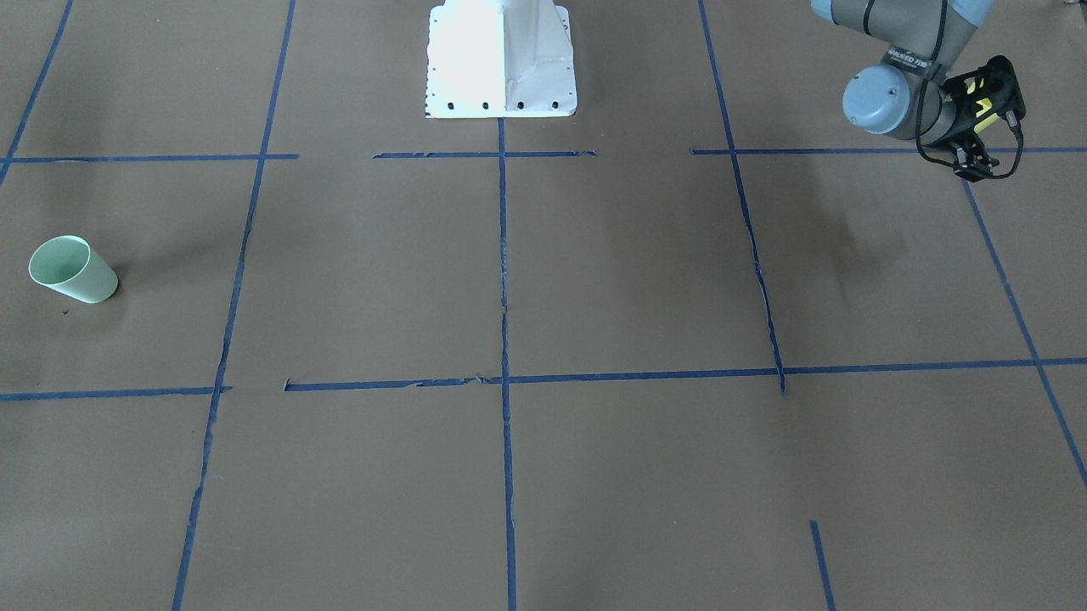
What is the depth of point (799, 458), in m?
0.808
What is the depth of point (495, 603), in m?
0.721
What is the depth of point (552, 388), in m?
0.835
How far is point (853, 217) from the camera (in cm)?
97.7
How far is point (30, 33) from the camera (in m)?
1.061
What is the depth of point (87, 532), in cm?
73.4
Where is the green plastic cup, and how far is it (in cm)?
(66, 264), 83.3 cm
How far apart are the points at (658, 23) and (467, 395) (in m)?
0.814
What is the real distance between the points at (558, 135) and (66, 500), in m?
0.875
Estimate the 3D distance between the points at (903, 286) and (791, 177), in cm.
25.0
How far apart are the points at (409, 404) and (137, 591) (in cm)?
38.3
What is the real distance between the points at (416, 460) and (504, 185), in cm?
45.7
